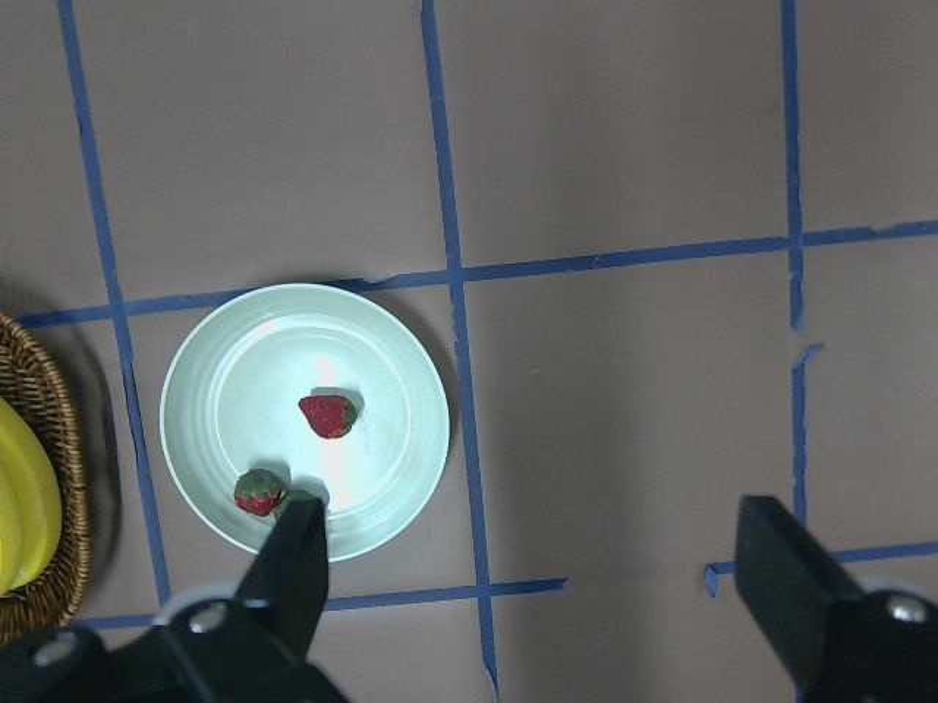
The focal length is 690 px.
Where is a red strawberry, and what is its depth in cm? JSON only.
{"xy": [330, 416], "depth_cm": 45.9}
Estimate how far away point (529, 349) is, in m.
0.49
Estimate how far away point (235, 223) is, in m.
0.47
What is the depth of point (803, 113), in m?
0.46
